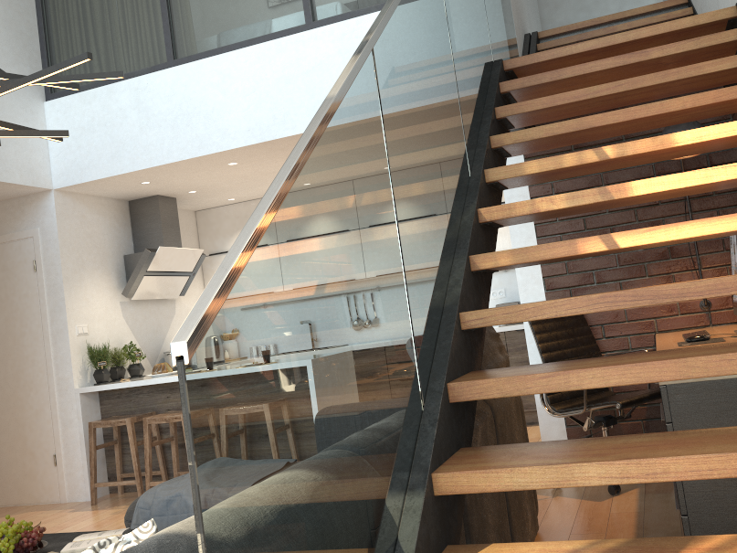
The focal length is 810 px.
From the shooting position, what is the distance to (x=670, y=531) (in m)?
3.48

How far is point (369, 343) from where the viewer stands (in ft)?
5.65

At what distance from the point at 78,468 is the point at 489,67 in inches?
172

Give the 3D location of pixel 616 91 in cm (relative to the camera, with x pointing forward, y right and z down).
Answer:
(341, 105, -78)

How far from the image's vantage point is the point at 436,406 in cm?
202

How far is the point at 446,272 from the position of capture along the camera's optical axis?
2.46 metres

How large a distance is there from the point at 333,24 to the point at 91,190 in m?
2.47

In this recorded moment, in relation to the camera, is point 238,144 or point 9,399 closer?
point 238,144

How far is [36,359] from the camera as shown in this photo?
6.31 metres

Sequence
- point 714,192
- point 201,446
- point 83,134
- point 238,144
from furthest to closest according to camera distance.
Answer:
point 83,134, point 238,144, point 714,192, point 201,446

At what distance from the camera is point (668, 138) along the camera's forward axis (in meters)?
2.87

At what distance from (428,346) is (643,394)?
2535 millimetres

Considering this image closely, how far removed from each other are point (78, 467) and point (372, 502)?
5.18 m

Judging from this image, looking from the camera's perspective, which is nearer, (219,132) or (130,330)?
(219,132)

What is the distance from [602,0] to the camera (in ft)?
29.1

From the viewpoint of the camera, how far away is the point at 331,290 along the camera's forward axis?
1567mm

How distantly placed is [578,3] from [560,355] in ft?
18.6

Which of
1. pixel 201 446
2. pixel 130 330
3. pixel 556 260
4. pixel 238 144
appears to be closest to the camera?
pixel 201 446

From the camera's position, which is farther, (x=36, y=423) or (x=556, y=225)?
(x=36, y=423)

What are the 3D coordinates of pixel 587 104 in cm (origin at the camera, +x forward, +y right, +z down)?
(356, 97, -76)

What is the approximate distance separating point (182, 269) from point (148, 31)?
220 centimetres

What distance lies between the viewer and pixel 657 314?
4811 mm

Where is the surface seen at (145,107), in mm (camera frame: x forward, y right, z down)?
(6002, -1664, -1262)
